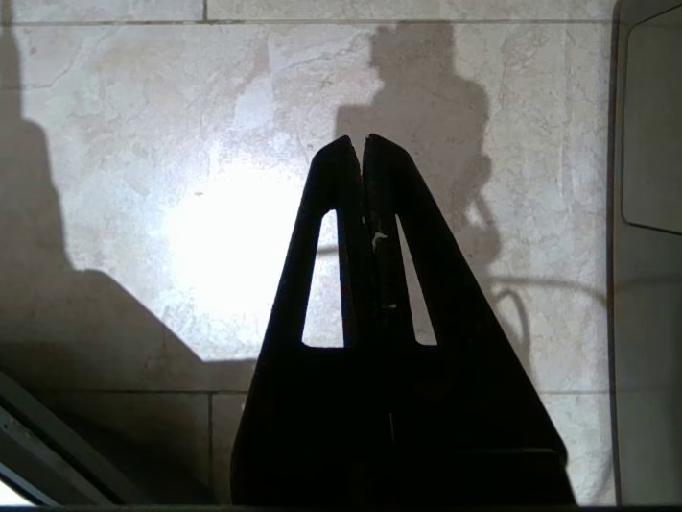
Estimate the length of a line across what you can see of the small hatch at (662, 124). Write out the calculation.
Actual size ≈ 16.4 cm
Opposite edges: (659, 229), (667, 10)
Apparent size = √((667 - 659)² + (229 - 10)²) = 219 px
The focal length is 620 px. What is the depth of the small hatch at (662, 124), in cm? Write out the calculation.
Distance = focal length · actual size / apparent size = 620 · 16.4 / 219 = 46.4 cm
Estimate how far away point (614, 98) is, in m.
0.549
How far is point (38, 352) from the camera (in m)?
0.562
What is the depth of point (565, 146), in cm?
55.2
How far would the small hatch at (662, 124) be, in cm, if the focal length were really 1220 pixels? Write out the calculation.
Distance = focal length · actual size / apparent size = 1220 · 16.4 / 219 = 91.4 cm
